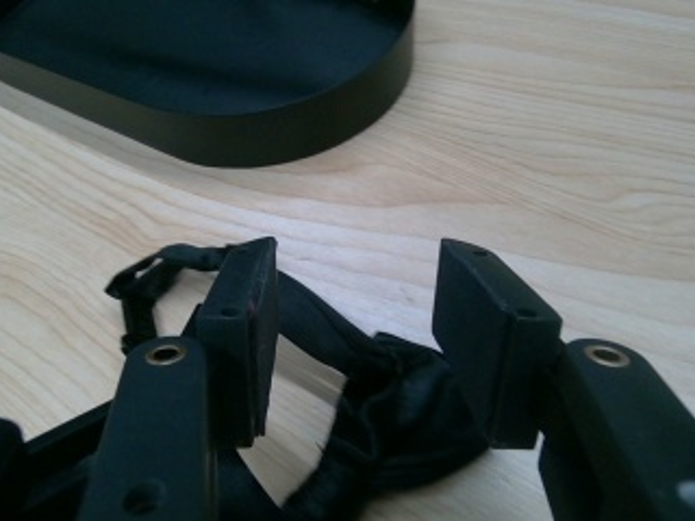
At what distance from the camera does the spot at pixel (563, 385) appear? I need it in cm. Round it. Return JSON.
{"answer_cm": 7}
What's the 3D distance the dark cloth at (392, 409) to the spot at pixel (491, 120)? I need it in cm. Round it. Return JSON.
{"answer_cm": 14}
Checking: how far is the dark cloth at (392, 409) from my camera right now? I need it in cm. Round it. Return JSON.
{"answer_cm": 13}
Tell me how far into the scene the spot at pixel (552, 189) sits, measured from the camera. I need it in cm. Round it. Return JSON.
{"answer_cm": 19}
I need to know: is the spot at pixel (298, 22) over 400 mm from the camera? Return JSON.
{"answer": false}
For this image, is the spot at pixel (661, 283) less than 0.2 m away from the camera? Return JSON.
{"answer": true}
